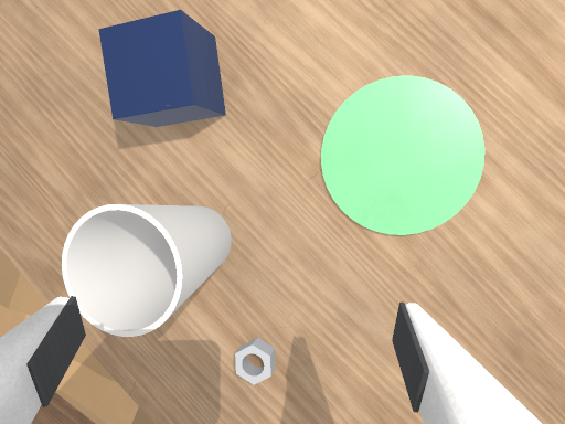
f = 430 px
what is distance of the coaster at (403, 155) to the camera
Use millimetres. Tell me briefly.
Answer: Around 275mm.
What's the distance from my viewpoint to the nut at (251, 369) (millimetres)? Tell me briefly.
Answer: Looks like 312mm.
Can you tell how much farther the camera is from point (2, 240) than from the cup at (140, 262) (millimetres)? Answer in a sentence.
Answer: Point (2, 240) is farther by 75mm.
